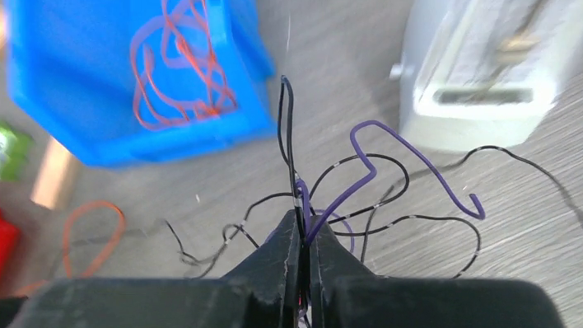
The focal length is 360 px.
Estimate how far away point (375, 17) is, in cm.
30.1
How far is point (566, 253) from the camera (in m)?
0.253
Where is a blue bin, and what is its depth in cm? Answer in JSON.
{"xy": [73, 21], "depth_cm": 27.8}
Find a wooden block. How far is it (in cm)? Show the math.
Pixel: (54, 184)
Endpoints: (39, 169), (74, 181)
Span in the image = sqrt((74 - 39)^2 + (181 - 169)^2) = 37 px
Real span: about 3.4 cm
Depth = focal length * real span / span in the image = 360 * 3.4 / 37 = 33.1 cm
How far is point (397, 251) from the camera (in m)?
0.276
